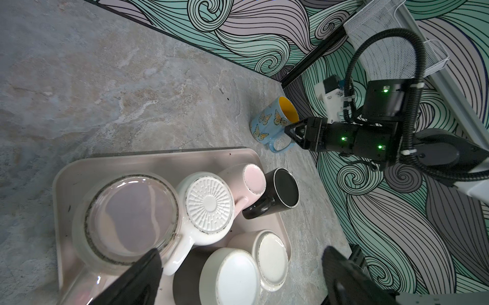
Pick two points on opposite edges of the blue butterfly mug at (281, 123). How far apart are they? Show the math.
Physical size ≈ 13.1 cm
Edges: (260, 142), (296, 111)
Size in the image = √((296 − 260)² + (142 − 111)²) = 48 px
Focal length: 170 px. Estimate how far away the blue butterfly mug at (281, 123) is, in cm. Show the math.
Depth = focal length × physical size / size in the image = 170 × 13.1 / 48 = 46.4 cm
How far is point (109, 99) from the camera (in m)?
0.291
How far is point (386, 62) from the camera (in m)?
0.537
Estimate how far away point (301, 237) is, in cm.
47.3
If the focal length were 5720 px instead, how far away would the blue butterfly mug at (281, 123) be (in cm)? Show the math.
Depth = focal length × physical size / size in the image = 5720 × 13.1 / 48 = 1561.1 cm
